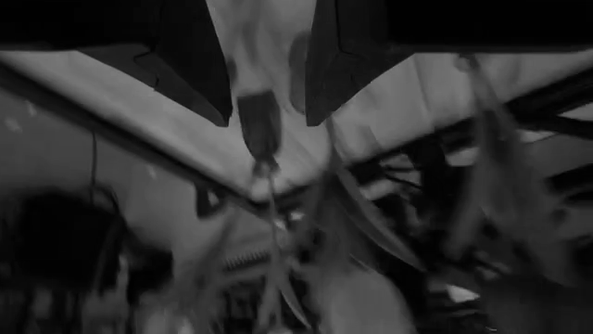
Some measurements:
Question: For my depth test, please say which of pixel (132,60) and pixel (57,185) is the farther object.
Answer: pixel (57,185)

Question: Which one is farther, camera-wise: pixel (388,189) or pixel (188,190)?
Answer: pixel (188,190)

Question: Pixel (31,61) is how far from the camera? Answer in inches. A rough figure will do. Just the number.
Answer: 13

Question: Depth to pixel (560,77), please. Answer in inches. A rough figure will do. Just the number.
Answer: 18

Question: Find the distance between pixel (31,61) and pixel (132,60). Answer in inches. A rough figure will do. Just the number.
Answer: 15

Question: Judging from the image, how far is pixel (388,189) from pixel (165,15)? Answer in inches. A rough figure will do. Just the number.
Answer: 26

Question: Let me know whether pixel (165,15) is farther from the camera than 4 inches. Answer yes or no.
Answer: no

